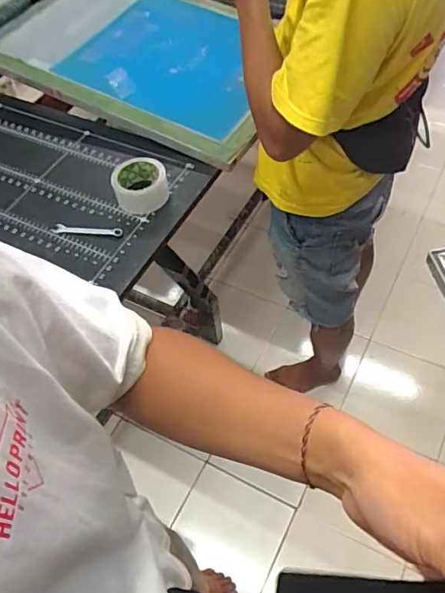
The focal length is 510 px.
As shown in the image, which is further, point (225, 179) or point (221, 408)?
point (225, 179)

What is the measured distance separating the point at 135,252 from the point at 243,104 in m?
0.383

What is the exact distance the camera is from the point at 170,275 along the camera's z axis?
1.431m

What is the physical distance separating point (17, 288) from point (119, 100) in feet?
2.729

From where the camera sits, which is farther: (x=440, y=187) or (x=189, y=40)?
(x=440, y=187)

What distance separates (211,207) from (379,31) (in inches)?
55.85

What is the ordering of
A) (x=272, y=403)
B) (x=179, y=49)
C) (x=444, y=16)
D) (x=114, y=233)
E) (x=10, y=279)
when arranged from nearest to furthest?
(x=10, y=279) → (x=272, y=403) → (x=444, y=16) → (x=114, y=233) → (x=179, y=49)

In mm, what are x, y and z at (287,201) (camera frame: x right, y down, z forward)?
(120, -177, 944)

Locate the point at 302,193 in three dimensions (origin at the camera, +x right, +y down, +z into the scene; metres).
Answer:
(0.144, -0.185, 0.913)

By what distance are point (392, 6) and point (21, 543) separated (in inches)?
26.01

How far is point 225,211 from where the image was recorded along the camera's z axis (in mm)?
1989

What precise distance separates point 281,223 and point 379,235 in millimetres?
978

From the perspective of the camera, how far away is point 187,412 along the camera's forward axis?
1.300 feet

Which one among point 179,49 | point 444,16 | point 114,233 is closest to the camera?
point 444,16

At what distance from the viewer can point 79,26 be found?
1.195m

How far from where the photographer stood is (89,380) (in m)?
0.375

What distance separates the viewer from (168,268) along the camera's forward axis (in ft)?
4.644

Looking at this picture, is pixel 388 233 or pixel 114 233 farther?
pixel 388 233

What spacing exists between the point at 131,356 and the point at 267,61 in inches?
20.84

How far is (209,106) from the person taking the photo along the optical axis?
1.075 m

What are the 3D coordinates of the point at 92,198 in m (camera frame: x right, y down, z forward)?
(-0.240, -0.180, 0.941)

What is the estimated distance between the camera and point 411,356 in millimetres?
1575

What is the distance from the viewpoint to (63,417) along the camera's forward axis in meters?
0.335
